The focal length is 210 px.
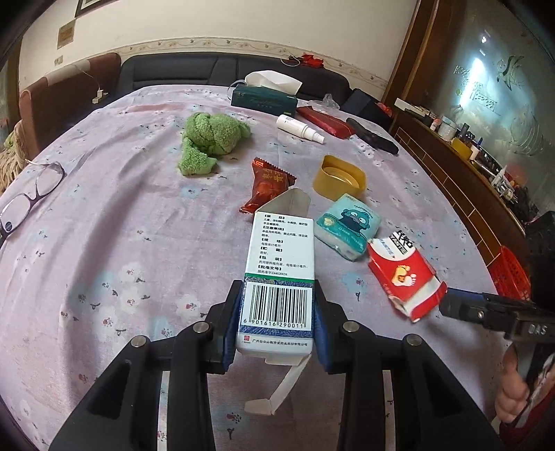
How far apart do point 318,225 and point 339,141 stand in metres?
0.294

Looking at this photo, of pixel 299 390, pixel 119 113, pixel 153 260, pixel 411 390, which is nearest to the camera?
pixel 411 390

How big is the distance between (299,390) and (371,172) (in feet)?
1.155

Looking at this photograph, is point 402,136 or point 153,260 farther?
point 402,136

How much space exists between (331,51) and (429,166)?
1.207 metres

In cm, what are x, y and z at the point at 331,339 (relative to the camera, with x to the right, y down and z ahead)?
(2.1, 4.1, 7.1)

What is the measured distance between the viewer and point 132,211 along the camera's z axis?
173 mm

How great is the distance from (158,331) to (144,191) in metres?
0.149

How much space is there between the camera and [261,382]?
4.36 inches

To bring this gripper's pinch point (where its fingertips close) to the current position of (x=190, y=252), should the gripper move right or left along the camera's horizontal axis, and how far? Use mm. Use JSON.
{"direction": "left", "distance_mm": 69}

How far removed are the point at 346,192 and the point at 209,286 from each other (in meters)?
0.187

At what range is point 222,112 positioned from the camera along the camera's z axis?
0.377 metres

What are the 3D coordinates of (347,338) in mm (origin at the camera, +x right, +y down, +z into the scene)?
(27, 41, 70)

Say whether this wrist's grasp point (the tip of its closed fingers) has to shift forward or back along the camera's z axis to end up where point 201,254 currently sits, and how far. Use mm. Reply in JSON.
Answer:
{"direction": "forward", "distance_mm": 35}

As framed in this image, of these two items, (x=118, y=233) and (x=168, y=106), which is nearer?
(x=118, y=233)

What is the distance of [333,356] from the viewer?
0.210ft

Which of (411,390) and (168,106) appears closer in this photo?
(411,390)

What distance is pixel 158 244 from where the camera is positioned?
0.523 feet

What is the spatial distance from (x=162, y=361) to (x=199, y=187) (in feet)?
0.622

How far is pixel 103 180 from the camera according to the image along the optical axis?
0.187 metres

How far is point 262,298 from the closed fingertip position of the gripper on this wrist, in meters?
0.038

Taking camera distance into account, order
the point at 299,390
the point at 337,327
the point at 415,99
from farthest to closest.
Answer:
the point at 415,99
the point at 299,390
the point at 337,327

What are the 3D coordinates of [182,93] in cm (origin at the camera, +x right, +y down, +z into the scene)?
(-25.6, -37.3, 45.1)

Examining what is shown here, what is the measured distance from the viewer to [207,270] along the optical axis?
157mm

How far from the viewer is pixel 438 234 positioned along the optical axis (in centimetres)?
27.6

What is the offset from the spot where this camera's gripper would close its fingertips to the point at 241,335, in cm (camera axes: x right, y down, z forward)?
(-1.5, 1.0, -4.7)

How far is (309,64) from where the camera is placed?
3.959ft
